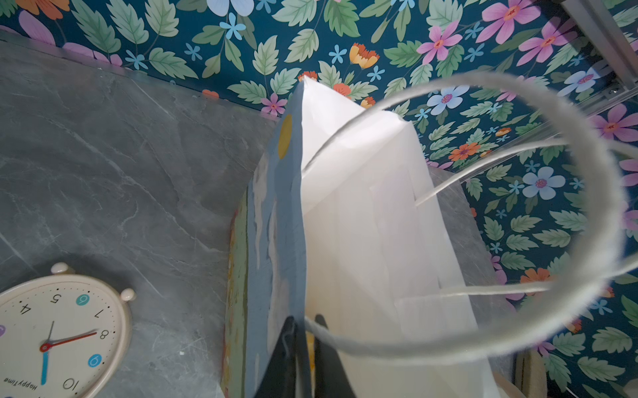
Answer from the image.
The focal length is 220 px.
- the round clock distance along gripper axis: 9.3 cm
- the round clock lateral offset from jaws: left 24.1 cm
